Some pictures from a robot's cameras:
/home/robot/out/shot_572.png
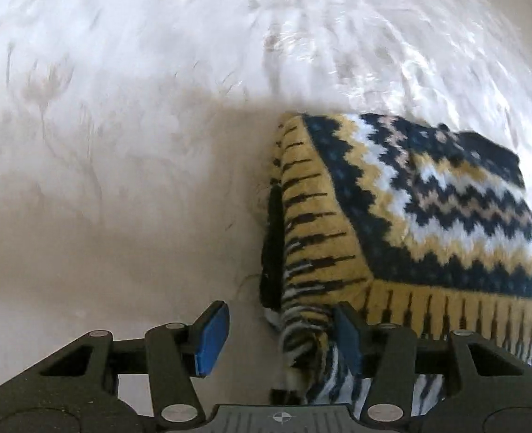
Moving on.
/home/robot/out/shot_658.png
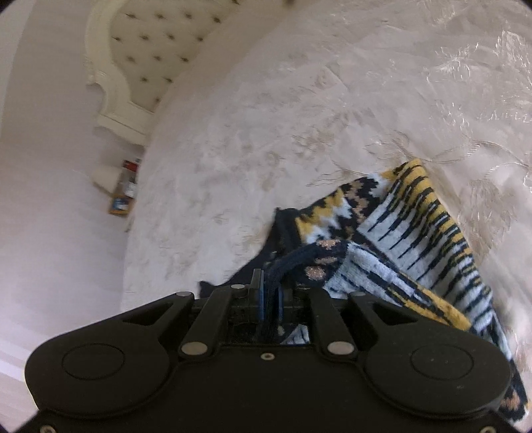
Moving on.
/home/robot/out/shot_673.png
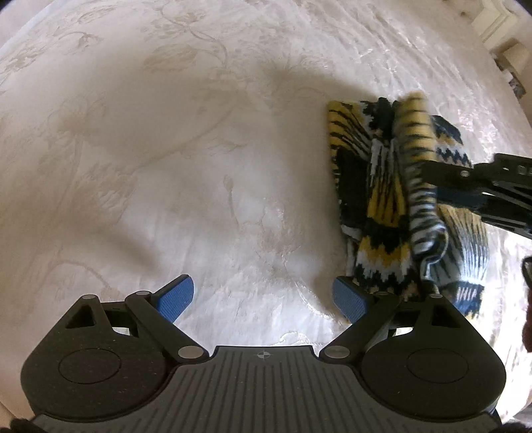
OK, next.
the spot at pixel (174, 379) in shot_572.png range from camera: 7.2 cm
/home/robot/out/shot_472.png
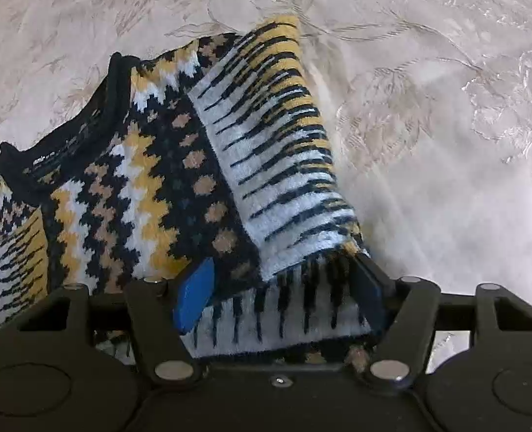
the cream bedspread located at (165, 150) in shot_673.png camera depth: 17.9 cm
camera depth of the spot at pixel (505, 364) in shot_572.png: 6.8 cm
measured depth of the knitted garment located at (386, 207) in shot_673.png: 19.8 cm
